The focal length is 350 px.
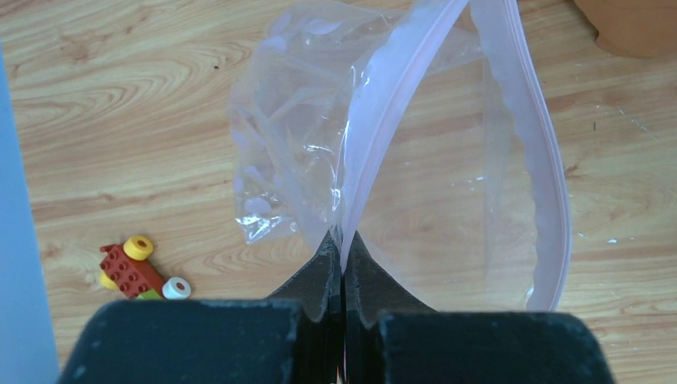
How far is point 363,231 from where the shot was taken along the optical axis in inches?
13.73

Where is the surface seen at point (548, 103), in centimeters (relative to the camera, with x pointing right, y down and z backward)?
(18.9, -7.9, -31.0)

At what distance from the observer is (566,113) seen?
0.307 meters

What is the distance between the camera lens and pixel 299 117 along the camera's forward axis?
0.344 meters

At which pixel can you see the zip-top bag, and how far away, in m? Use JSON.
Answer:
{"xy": [297, 150], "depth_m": 0.343}

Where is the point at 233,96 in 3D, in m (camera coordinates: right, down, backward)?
(-0.109, -0.099, -0.368)

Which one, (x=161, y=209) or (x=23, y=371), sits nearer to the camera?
(x=161, y=209)

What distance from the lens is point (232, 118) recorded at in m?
0.369

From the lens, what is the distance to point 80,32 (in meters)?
0.408

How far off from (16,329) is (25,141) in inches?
8.85

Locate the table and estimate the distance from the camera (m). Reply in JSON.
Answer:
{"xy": [118, 93], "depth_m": 0.401}

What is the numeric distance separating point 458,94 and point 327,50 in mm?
134

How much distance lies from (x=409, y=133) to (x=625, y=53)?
189mm

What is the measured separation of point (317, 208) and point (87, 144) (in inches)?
11.41

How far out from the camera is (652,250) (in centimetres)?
29.7

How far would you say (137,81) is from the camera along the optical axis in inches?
15.54

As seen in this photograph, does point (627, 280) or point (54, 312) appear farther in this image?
point (54, 312)

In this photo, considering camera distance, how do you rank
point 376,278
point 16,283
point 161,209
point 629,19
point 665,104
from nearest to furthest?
point 376,278 → point 629,19 → point 665,104 → point 161,209 → point 16,283

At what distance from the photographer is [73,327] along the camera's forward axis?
0.426m
